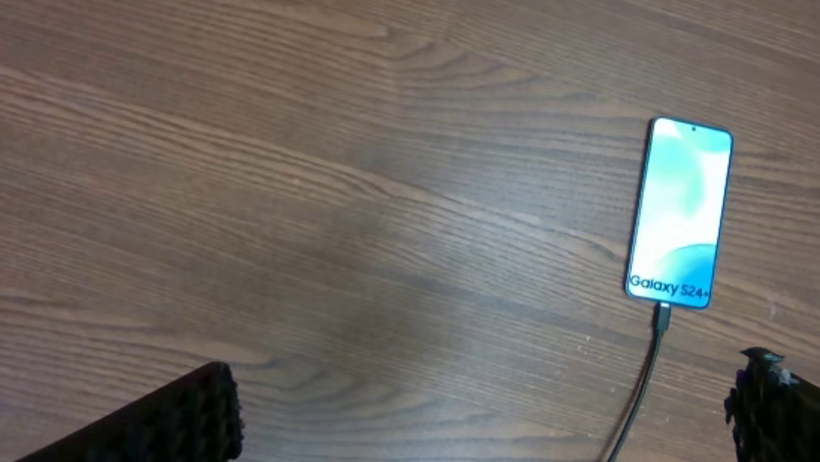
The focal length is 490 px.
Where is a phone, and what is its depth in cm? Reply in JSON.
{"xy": [674, 248], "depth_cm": 41.2}
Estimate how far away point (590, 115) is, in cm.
42.0
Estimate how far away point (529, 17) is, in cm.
42.0
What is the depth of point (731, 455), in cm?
41.5
